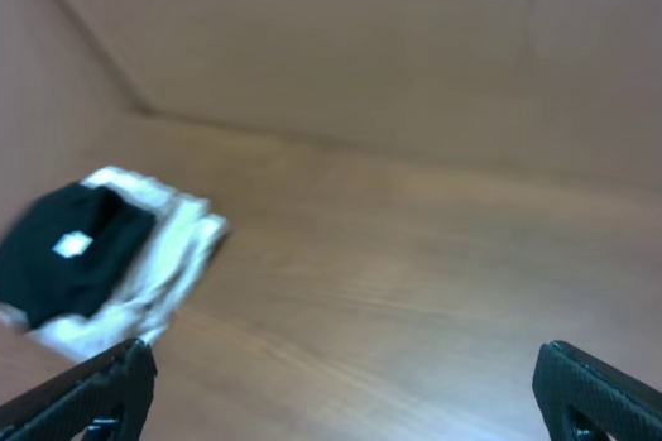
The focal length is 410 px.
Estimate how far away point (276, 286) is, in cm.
61.5
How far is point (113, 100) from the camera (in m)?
1.01
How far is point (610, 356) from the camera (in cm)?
45.8
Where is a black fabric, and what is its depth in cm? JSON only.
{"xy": [53, 284], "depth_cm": 55.7}
